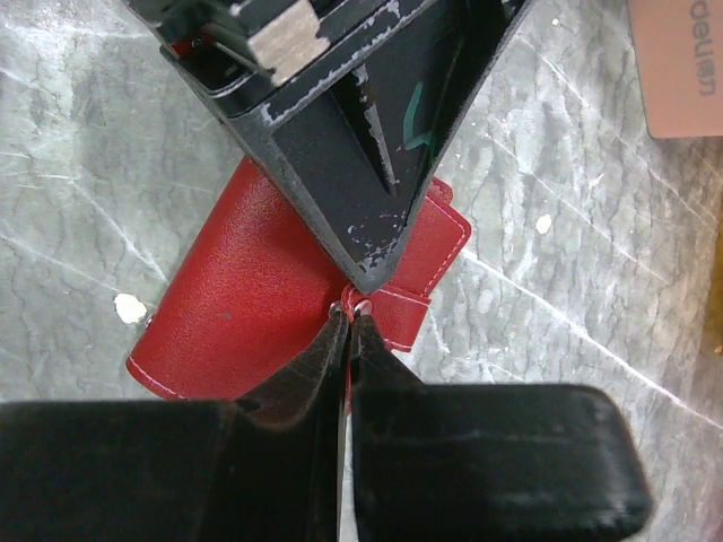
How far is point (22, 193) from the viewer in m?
0.13

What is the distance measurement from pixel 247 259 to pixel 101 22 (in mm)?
81

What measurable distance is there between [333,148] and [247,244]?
0.05 meters

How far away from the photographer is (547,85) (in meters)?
0.17

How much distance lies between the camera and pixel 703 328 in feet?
0.72

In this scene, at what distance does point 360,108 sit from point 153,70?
8.4 centimetres

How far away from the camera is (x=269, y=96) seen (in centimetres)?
7.2

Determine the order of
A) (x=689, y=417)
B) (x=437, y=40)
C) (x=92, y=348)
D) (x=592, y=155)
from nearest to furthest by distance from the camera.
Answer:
1. (x=437, y=40)
2. (x=92, y=348)
3. (x=592, y=155)
4. (x=689, y=417)

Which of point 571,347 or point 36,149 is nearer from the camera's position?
point 36,149

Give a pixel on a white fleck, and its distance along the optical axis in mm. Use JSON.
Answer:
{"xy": [130, 306], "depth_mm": 149}

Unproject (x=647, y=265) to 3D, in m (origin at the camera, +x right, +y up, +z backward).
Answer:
(0.127, 0.001, -0.202)

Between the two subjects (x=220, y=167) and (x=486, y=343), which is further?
(x=486, y=343)

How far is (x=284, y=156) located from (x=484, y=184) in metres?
0.11

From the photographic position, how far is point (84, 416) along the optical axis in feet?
0.11

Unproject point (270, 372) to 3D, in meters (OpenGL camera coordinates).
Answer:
(-0.033, -0.035, -0.147)

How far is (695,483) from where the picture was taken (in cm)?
24.7

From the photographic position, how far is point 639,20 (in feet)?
0.55

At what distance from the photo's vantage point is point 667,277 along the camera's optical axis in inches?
8.13
